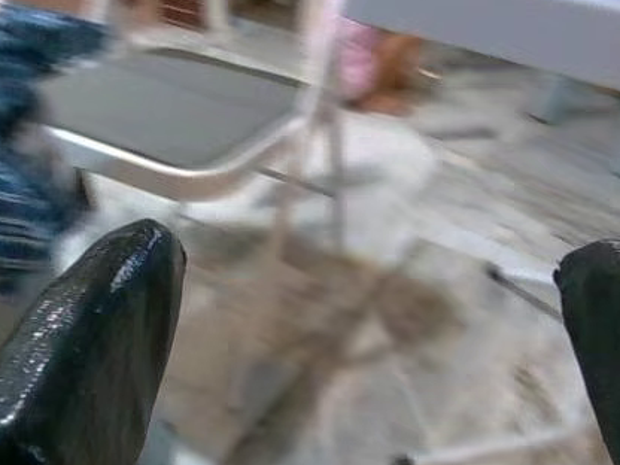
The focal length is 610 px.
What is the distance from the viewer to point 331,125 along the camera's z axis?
38.29 inches

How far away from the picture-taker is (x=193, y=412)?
0.959m

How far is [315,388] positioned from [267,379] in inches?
3.21

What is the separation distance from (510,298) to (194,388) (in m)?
0.637

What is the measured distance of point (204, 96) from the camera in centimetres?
91.6

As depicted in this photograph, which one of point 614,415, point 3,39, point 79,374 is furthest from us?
point 3,39

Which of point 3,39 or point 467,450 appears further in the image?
point 467,450

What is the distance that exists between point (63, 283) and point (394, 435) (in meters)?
0.939

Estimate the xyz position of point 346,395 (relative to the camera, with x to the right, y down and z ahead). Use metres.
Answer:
(0.061, 0.271, 0.998)

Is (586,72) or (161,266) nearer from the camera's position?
(161,266)

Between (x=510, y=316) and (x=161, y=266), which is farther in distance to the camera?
(x=510, y=316)

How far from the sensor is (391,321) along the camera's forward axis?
113.2 centimetres

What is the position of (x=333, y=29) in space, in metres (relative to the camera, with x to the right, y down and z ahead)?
(0.032, -0.283, 0.852)

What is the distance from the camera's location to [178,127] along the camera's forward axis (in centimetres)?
83.0

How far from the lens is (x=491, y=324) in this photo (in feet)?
3.756

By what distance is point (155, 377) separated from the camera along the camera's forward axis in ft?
0.303

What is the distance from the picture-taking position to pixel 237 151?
2.592 ft

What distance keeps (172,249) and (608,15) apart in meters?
0.301

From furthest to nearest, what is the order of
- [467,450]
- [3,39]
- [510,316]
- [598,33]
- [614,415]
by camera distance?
[510,316] > [467,450] > [3,39] > [598,33] > [614,415]

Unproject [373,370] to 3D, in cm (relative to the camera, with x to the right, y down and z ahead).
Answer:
(11.0, 23.9, 104.2)

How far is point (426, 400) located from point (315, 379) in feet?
0.622

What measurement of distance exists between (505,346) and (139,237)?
1.103 meters

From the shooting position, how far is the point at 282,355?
1054mm
